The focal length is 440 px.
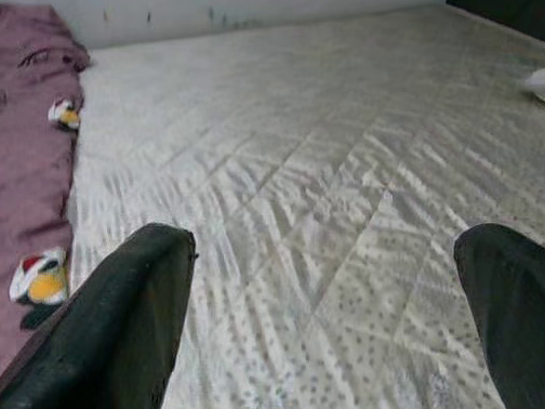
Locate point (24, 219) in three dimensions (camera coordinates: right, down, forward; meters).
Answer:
(-0.358, 0.021, 0.656)

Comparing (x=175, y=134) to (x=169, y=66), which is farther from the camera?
(x=169, y=66)

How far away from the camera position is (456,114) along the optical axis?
35.64 inches

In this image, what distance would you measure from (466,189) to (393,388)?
0.381 metres

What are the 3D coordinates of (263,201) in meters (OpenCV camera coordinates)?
(-0.014, -0.004, 0.699)

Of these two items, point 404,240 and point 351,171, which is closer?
point 404,240

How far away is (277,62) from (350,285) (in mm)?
783

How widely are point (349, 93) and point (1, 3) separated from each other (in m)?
0.937

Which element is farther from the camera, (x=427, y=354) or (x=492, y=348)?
(x=427, y=354)

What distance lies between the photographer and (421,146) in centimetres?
80.8

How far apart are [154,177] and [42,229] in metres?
0.193

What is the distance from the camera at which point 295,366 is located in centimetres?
47.0

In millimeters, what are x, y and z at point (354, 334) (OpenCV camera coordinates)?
(93, 148, 495)

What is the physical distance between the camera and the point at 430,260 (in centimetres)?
57.9

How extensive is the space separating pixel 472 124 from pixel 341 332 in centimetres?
57.3

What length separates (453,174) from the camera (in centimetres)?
73.1

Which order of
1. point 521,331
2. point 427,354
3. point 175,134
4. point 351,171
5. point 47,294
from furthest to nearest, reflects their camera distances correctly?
point 175,134 > point 351,171 > point 47,294 > point 427,354 > point 521,331

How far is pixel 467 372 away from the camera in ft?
1.478

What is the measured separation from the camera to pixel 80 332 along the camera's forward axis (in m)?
0.062

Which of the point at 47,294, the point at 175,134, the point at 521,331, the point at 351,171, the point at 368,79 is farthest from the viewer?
the point at 368,79

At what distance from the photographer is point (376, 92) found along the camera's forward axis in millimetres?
1000

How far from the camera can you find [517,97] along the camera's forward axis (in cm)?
95.8

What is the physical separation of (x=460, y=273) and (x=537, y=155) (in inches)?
31.44
